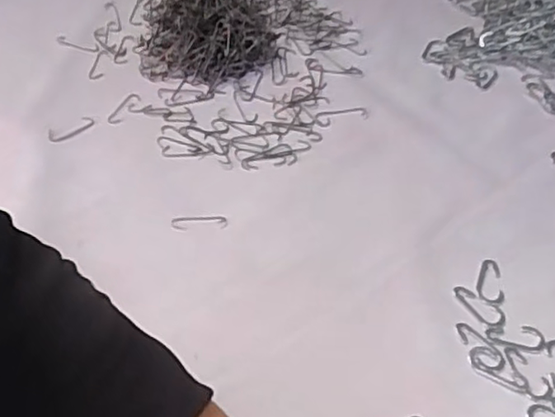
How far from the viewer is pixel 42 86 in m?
0.542

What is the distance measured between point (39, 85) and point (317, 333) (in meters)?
0.332

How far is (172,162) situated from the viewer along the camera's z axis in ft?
1.626

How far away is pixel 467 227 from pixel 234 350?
193 mm

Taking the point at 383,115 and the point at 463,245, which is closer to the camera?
the point at 463,245

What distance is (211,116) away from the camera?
529 millimetres

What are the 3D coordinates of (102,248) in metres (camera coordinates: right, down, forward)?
(-0.122, 0.027, 0.427)

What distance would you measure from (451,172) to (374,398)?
0.199m

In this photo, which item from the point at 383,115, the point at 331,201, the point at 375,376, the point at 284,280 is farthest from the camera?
the point at 383,115

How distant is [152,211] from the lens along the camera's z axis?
0.457 metres

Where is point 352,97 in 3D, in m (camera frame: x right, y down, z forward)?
(0.063, -0.095, 0.557)

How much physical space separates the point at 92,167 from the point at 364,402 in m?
0.264

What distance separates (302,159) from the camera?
1.667 feet

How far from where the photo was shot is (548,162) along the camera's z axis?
51.9 centimetres

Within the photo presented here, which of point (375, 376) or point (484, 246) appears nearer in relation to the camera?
point (375, 376)

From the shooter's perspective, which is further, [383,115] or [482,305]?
[383,115]

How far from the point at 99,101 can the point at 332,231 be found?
0.229m

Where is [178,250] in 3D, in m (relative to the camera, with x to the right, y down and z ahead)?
(-0.070, 0.030, 0.437)

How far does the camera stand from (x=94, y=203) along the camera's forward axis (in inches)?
17.93

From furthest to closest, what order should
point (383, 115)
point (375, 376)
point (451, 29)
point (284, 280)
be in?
1. point (451, 29)
2. point (383, 115)
3. point (284, 280)
4. point (375, 376)

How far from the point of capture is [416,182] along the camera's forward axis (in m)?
0.488

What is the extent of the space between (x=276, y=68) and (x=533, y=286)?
0.930ft

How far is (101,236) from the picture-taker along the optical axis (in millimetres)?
434
